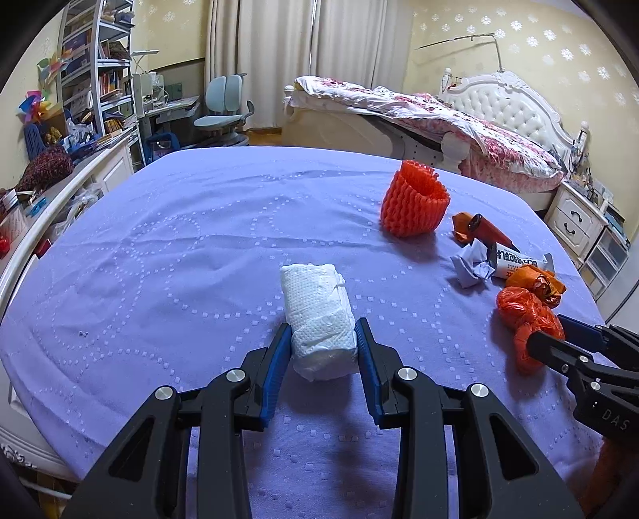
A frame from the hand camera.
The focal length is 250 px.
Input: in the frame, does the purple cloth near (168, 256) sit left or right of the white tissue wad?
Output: left
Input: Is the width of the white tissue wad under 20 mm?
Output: no
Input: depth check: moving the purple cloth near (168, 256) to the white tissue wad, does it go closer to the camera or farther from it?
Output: closer
